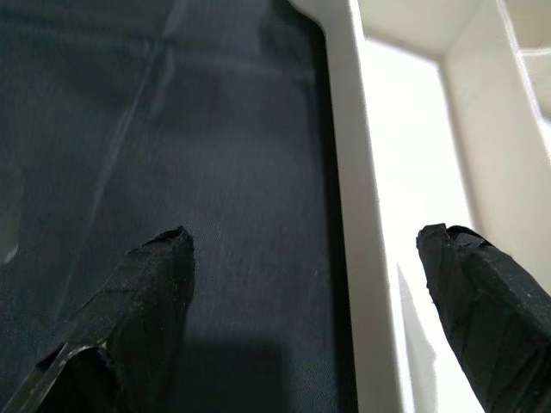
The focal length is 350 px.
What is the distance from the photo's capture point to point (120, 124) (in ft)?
0.472

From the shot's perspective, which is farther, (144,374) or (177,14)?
(177,14)

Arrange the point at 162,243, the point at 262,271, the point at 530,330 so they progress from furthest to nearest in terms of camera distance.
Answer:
the point at 262,271, the point at 162,243, the point at 530,330

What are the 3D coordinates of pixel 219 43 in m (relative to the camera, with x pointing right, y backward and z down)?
(-0.030, -0.177, -0.082)

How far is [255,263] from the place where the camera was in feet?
0.436

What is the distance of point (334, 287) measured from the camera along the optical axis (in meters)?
0.135

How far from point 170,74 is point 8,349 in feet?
0.407

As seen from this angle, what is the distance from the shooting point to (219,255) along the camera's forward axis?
131 millimetres

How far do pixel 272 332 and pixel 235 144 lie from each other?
81 millimetres

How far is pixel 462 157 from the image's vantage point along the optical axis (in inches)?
7.55

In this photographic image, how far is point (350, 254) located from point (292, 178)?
0.141 ft

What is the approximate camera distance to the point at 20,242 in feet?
0.373

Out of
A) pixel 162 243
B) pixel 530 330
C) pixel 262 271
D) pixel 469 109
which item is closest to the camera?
pixel 530 330

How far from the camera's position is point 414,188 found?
17.8 cm

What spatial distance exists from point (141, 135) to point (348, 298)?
10.8 cm

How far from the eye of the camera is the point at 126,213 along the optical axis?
0.129 m

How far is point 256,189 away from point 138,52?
3.40 inches

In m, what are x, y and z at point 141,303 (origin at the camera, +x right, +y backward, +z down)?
(-0.027, -0.069, 0.020)

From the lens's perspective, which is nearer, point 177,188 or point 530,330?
point 530,330

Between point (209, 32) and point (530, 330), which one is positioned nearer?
point (530, 330)

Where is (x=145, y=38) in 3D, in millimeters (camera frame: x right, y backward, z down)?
(-62, -162, -78)

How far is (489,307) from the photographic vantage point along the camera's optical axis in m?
0.071

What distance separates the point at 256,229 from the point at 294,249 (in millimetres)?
17
